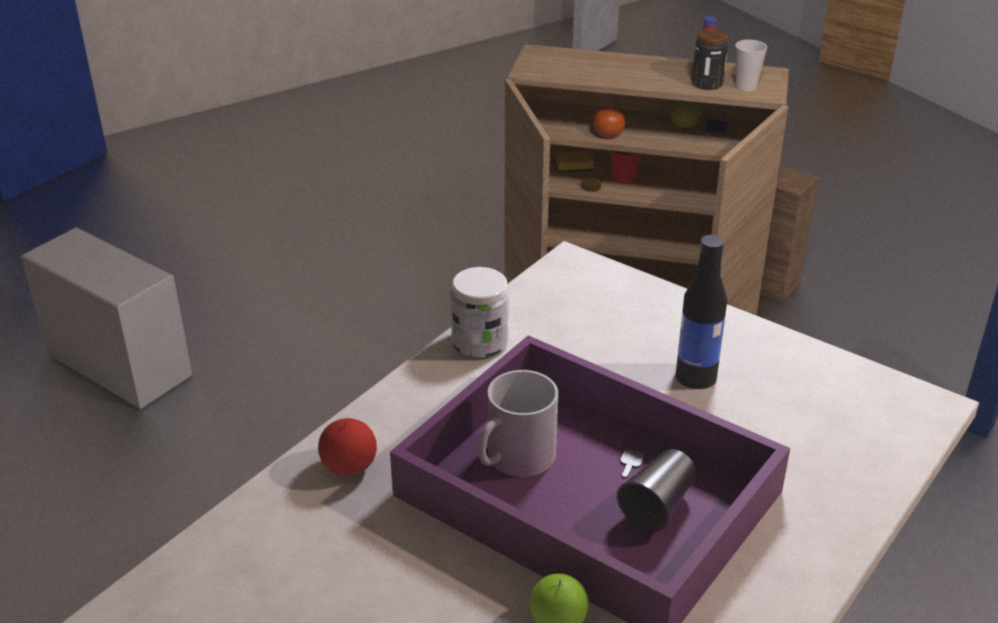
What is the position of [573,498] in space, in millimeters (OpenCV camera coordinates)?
(95, 238, 1548)

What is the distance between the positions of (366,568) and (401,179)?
268.1cm

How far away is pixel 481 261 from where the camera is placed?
11.894 feet

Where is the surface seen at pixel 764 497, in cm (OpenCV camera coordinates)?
(32.7, 22.9, 149.6)

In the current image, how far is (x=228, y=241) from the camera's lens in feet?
12.182

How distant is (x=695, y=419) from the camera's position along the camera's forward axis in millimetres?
1573

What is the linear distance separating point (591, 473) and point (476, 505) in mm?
197

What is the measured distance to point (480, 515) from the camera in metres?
1.460

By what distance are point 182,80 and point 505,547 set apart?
3.282 metres

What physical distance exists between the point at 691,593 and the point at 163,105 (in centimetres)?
345.0

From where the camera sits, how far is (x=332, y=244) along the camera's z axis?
12.135ft

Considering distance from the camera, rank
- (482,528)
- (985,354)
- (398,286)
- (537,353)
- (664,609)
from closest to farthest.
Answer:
1. (664,609)
2. (482,528)
3. (537,353)
4. (985,354)
5. (398,286)

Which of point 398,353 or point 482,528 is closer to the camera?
point 482,528

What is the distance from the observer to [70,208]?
3.875 meters

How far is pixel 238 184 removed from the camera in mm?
3996

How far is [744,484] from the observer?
1.567 meters

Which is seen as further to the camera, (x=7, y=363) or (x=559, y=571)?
(x=7, y=363)
